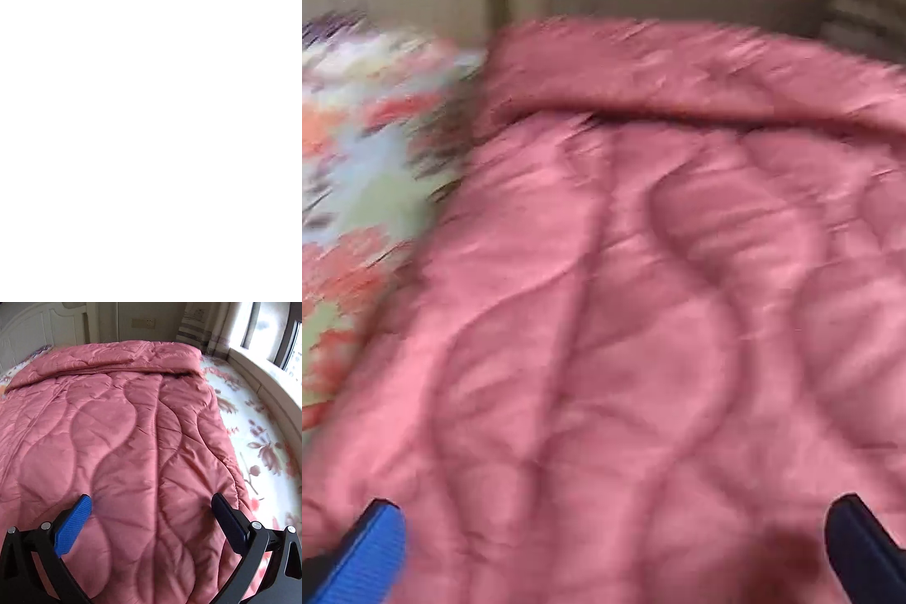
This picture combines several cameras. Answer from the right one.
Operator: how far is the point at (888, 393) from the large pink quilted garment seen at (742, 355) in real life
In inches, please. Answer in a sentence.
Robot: distance from the large pink quilted garment seen at (742, 355) to the point at (888, 393) is roughly 2.0 inches
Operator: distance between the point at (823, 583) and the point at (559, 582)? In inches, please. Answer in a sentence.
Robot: A straight line from the point at (823, 583) to the point at (559, 582) would be 2.5 inches long.
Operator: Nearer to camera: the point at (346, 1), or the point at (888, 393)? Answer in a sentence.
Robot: Of the point at (346, 1) and the point at (888, 393), the one in front from the camera's view is the point at (888, 393).
